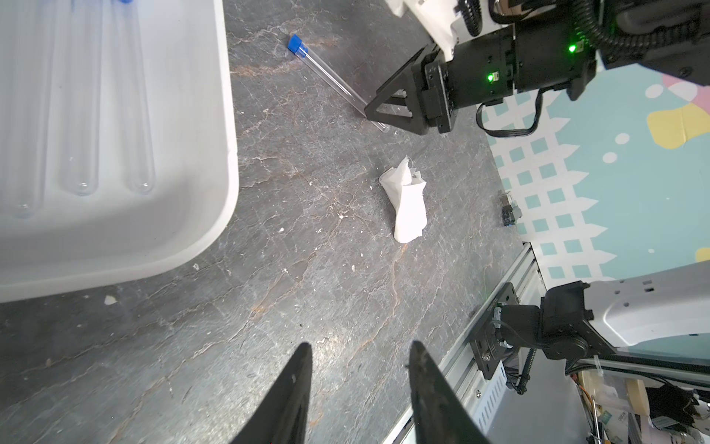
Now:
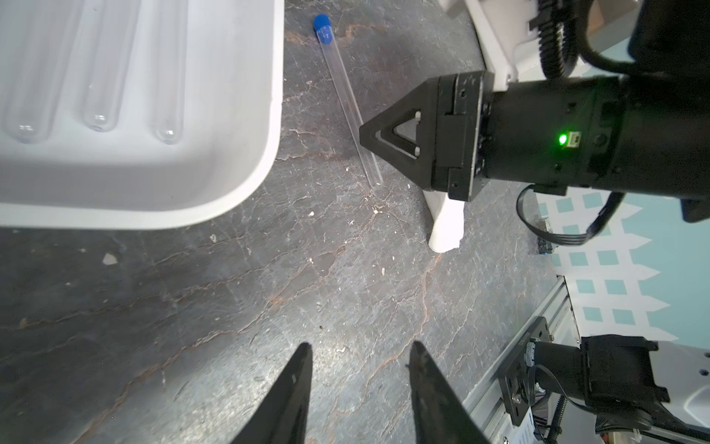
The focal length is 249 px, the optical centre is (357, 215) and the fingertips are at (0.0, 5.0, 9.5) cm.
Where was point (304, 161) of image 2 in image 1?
[269, 184]
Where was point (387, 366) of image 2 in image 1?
[364, 347]
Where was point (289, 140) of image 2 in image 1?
[253, 168]
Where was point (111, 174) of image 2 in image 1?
[99, 229]
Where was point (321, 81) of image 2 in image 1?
[277, 106]
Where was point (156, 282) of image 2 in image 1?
[152, 311]
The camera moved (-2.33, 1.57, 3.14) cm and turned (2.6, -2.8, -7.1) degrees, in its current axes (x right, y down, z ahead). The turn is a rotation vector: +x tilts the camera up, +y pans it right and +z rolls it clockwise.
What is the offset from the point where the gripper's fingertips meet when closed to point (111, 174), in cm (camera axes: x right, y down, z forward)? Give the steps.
Match in image 1: (99, 229)
Lens distortion: small, but non-square pixels can throw off triangulation
Estimated depth ≈ 12.7 cm
Right of the camera = (x − centre x) × depth / focal length = (111 − 357) × 12.7 / 249 = -12.5 cm
Down from the camera = (y − centre y) × depth / focal length = (174 − 215) × 12.7 / 249 = -2.1 cm
From the fingertips = (right, down, depth) − fingertips = (-12.5, -2.1, 12.7) − (0.0, 5.0, 9.5) = (-12.5, -7.1, 3.2) cm
Is that point where the fingertips would close? no
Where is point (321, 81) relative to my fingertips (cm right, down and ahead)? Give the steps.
Match in image 1: (277, 106)
Lens distortion: small
Corrected for the turn = (277, 106) rotated by (-2.6, 2.8, 7.1) degrees = (304, 113)
Disparity in y = 113 − 81 = 32 px
Pixels from centre = 113 − 215 = -102 px
Depth = (focal length × move down − pixels from centre × move ahead) / disparity = (249 × 1.57 − (-102) × 3.14) / 32 = (390.93 − (-320.28)) / 32 = 711.21 / 32 = 22.2 cm
Right of the camera ≈ -3.2 cm
Down from the camera ≈ -11.3 cm
From the fingertips = (right, down, depth) − fingertips = (-3.2, -11.3, 22.2) − (0.0, 5.0, 9.5) = (-3.2, -16.3, 12.7) cm
Is that point where the fingertips would close? no
